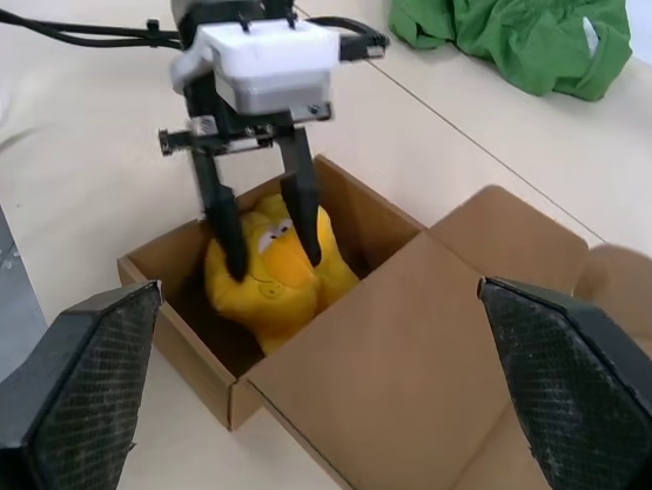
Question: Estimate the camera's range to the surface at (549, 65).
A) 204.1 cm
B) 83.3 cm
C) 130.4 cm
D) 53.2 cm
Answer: D)

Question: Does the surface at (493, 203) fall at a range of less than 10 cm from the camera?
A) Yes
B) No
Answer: B)

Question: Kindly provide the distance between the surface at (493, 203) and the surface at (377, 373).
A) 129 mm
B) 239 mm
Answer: A)

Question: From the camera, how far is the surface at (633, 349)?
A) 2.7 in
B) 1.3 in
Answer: A)

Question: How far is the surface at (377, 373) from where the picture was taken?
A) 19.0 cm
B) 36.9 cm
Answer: A)

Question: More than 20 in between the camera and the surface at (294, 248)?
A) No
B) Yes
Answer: A)

